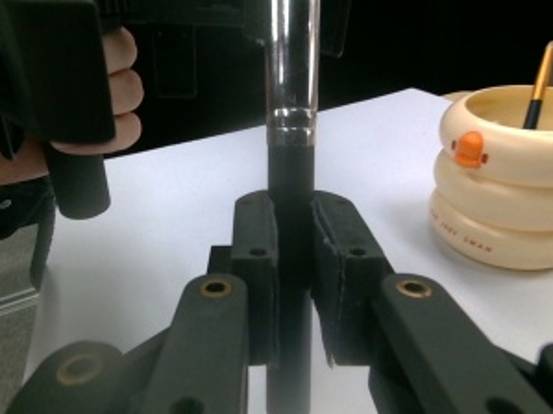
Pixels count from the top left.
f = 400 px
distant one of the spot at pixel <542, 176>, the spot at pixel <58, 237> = The spot at pixel <58, 237>
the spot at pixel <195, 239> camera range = 33.6 centimetres
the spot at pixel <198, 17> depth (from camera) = 14.7 centimetres
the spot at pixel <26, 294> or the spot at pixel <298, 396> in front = The spot at pixel <298, 396>
